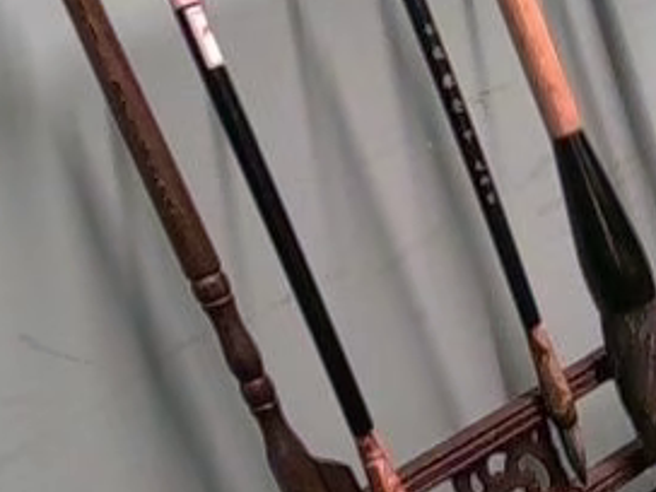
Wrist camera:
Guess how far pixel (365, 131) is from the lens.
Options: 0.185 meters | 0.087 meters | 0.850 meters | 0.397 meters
0.397 meters
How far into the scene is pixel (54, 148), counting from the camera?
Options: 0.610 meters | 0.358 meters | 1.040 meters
0.358 meters
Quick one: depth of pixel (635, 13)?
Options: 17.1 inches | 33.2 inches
17.1 inches
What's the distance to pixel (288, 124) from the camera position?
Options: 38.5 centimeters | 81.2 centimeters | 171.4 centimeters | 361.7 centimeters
38.5 centimeters
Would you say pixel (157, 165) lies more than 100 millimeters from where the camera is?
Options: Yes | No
Yes
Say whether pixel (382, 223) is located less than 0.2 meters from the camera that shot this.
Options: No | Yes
No
